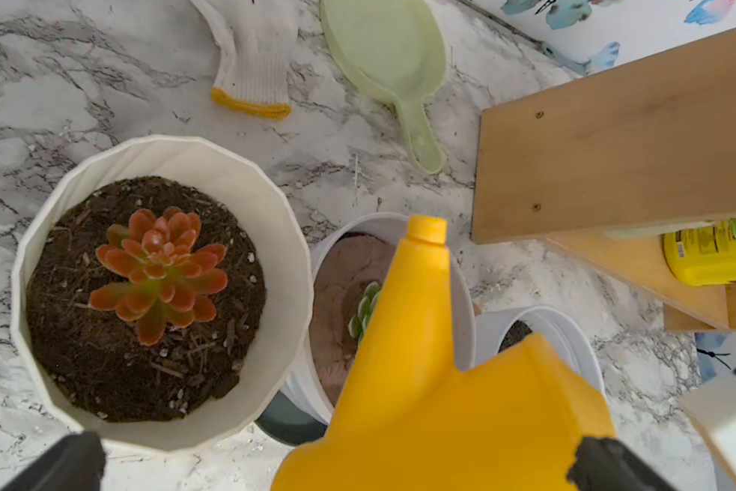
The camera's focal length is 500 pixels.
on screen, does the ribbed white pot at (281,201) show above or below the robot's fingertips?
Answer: Above.
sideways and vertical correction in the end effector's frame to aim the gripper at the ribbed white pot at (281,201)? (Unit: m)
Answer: 0.031 m left, 0.048 m down.
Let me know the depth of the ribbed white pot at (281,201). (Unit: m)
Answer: 0.276 m.
